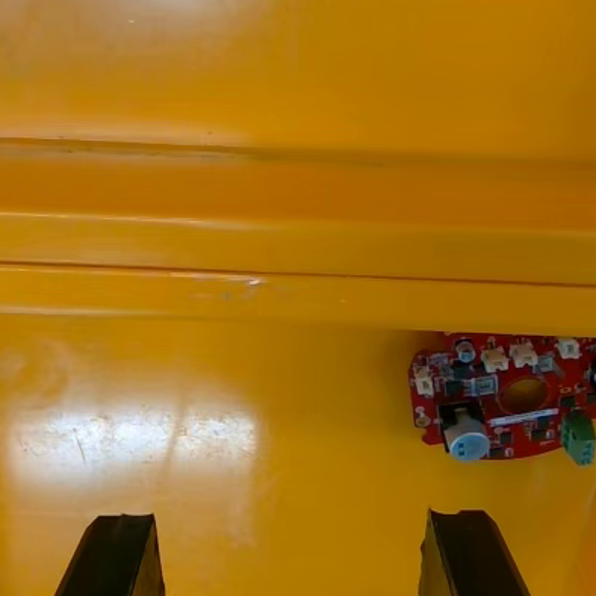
Moving the red circuit board at (530, 409) away from the photo's centre by pushing: which side is the pusher on, right or left?

left

If the green connector were pushed sideways toward the image's nearest edge, would it go right or left?

right

Moving sideways at a steady speed, the red circuit board at (530, 409) would exit the picture slowest by heading which way, left or right?

left

Would lifting the green connector straight up in the picture leave it on the right side of the image?

yes

